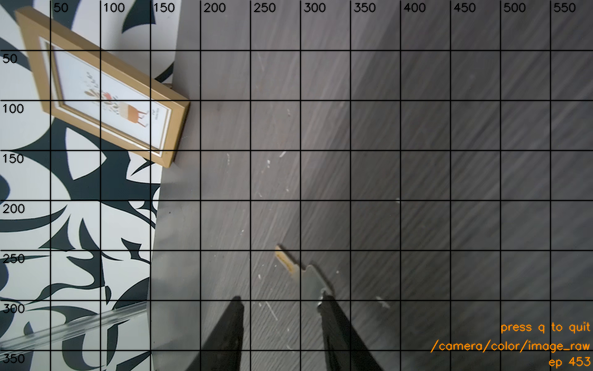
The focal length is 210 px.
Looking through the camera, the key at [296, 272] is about 13.5 centimetres away.
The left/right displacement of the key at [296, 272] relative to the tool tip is 1.0 centimetres right.
